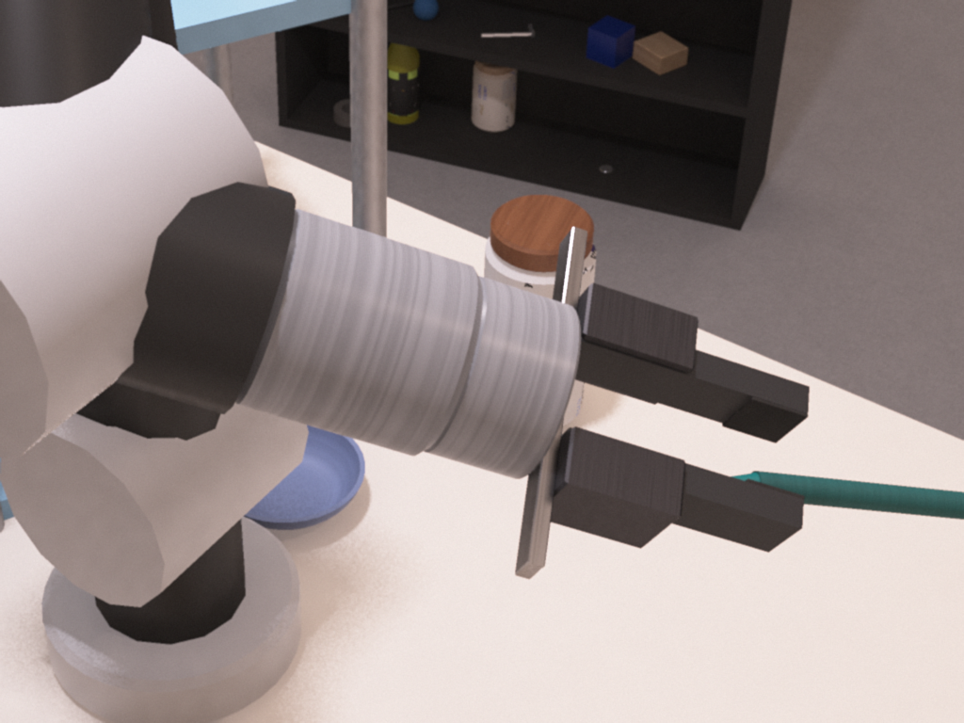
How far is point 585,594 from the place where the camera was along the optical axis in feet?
3.194

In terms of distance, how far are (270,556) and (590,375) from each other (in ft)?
1.134

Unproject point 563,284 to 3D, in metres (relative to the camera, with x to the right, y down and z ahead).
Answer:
(0.029, -0.027, 0.640)

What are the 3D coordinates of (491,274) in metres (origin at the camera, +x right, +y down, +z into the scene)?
(0.005, -0.048, 1.012)

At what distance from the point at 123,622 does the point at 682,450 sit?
350 mm

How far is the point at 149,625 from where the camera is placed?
2.897 feet

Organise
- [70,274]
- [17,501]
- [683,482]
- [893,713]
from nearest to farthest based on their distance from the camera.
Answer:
[70,274] < [683,482] < [17,501] < [893,713]

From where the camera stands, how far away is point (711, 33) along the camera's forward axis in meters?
2.845

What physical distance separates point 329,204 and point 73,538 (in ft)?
1.508

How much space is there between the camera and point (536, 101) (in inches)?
119.38

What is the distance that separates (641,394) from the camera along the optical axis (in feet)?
2.127

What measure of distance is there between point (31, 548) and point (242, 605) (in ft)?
0.480

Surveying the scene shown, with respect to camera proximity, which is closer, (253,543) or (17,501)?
(17,501)

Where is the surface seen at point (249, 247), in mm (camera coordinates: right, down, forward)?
(-72, -35, 562)

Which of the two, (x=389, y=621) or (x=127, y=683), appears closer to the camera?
(x=127, y=683)

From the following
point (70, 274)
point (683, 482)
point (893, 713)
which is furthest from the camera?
point (893, 713)

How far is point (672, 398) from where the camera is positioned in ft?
2.125

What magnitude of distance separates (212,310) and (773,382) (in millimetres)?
207

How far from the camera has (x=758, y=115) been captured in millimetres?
2712

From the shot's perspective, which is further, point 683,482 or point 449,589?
point 449,589

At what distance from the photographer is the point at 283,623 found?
35.65 inches

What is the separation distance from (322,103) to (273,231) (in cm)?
253.4

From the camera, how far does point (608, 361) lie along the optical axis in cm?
63.2
